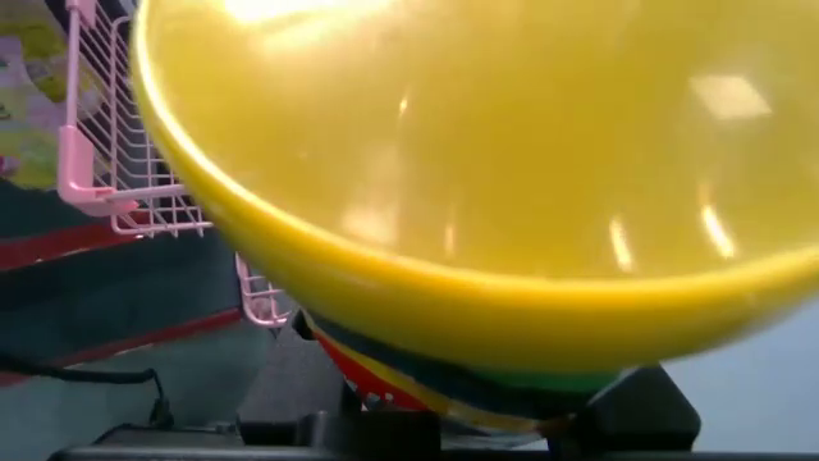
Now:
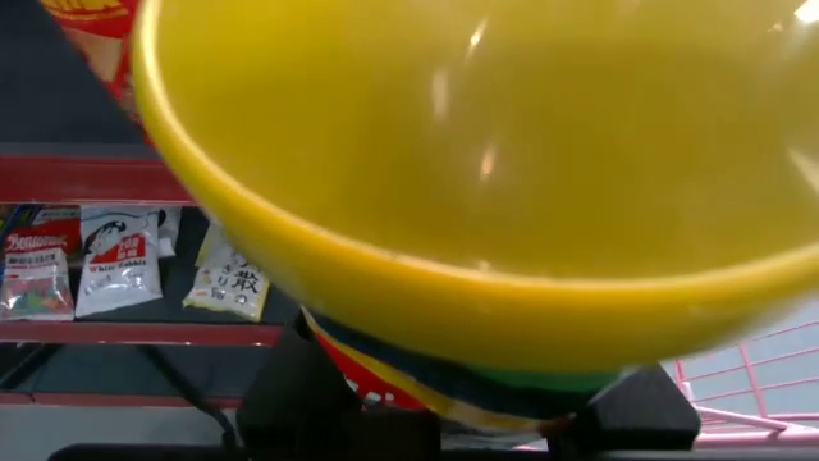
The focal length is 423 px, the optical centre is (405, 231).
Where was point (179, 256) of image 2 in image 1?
out of view
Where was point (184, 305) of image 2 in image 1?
out of view
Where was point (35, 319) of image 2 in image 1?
out of view
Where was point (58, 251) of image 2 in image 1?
out of view
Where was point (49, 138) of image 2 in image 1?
out of view
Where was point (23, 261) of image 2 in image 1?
out of view
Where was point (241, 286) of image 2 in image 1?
out of view
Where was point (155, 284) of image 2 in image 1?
out of view
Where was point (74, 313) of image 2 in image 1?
out of view
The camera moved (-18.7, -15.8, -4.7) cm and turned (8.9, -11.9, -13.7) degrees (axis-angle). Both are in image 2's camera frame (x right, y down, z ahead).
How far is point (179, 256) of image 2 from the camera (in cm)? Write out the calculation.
In image 1: out of view, so can't triangulate
Depth by eye: about 73.9 cm
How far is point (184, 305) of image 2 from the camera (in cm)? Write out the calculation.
In image 1: out of view, so can't triangulate
Depth by eye: about 69.2 cm
